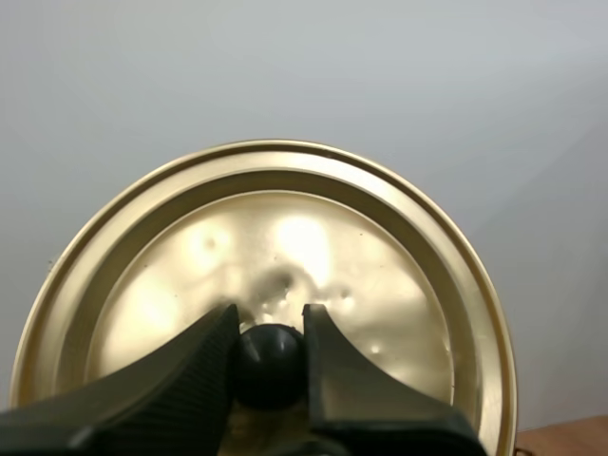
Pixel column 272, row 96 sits 44 cm from the camera.
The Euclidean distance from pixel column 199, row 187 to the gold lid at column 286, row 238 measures 4 cm.
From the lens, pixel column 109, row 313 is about 15 cm away.
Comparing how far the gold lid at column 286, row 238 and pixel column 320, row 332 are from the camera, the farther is the gold lid at column 286, row 238.
